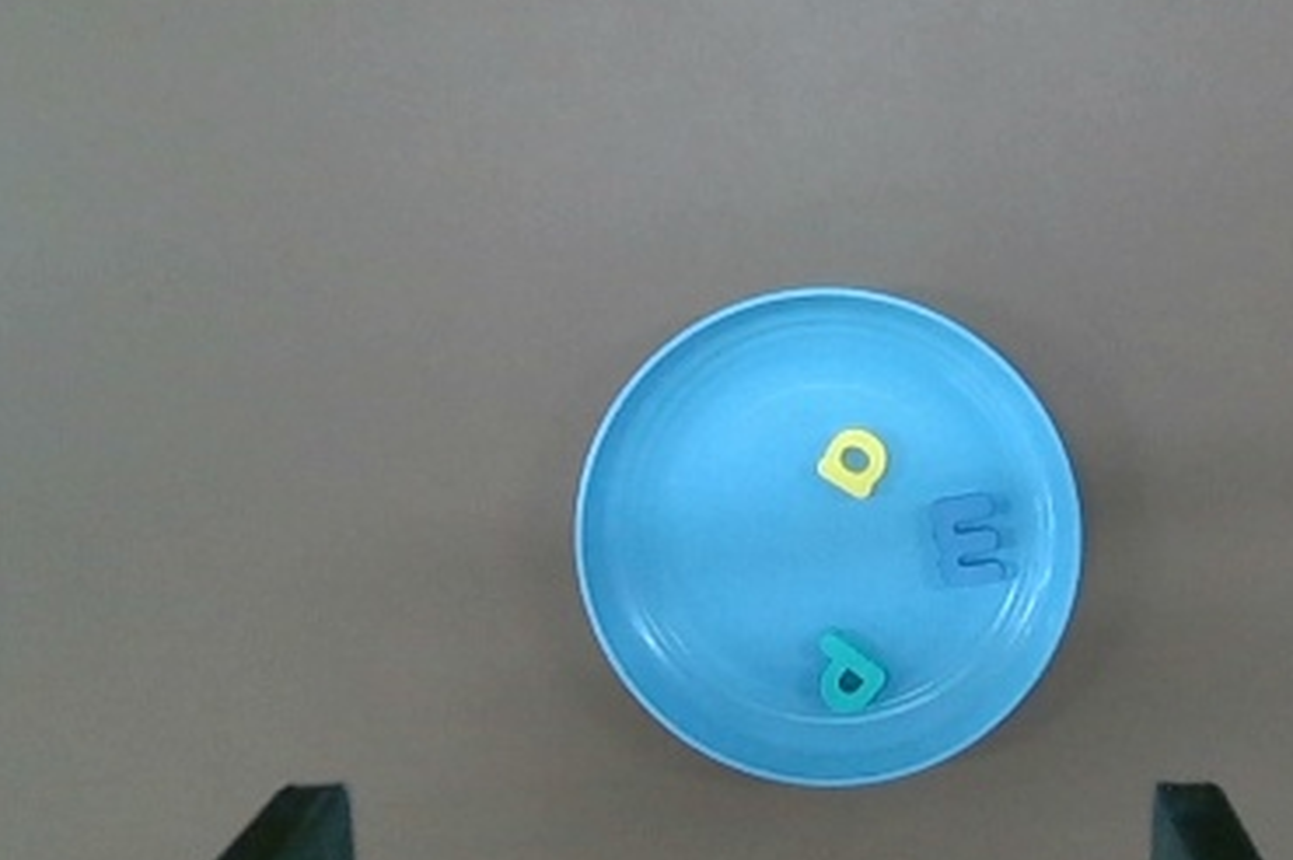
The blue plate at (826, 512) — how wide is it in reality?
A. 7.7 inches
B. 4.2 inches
A
